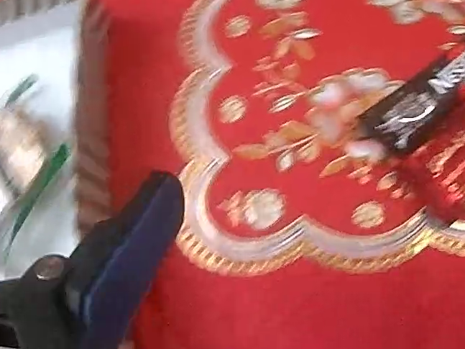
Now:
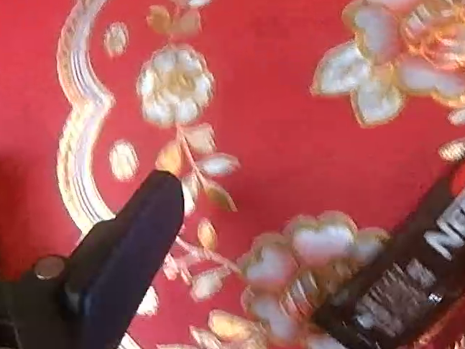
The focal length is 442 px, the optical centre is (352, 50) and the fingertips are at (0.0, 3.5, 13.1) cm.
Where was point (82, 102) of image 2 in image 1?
out of view
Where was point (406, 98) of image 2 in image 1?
[424, 14]
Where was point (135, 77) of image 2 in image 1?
out of view
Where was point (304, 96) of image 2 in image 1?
[363, 5]
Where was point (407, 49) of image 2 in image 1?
out of view
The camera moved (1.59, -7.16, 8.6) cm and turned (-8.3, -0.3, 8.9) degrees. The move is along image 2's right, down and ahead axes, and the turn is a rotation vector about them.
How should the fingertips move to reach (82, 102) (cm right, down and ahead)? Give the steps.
In image 1: out of view, so can't triangulate
Estimated depth: about 13.8 cm
Right of the camera: about -9.8 cm
Down from the camera: about 1.9 cm
From the fingertips = (right, down, depth) - fingertips = (-9.8, 1.9, 13.8) - (0.0, 3.5, 13.1) = (-9.8, -1.6, 0.7) cm
Between the fingers? no
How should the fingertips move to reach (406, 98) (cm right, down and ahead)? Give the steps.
In image 1: (424, 14)
Lens distortion: small
With the camera's turn undone = (424, 14) rotated by (8.3, 0.3, -8.9) degrees = (417, -63)
Parallax in y = -63 - 98 = -161 px
Pixels from centre = -63 - 50 = -113 px
Depth = (focal length * move down - pixels from centre * move ahead) / parallax = (442 * (-7.16) - (-113) * 8.6) / (-161) = (-3164.72 - (-971.8)) / (-161) = -2192.92 / (-161) = 13.6 cm
Right of the camera = (x - centre x) * depth / focal length = (406 - 352) * 13.6 / 442 = 1.7 cm
Down from the camera = (y - centre y) * depth / focal length = (98 - 50) * 13.6 / 442 = 1.5 cm
From the fingertips = (right, down, depth) - fingertips = (1.7, 1.5, 13.6) - (0.0, 3.5, 13.1) = (1.7, -2.0, 0.5) cm
Between the fingers? maybe
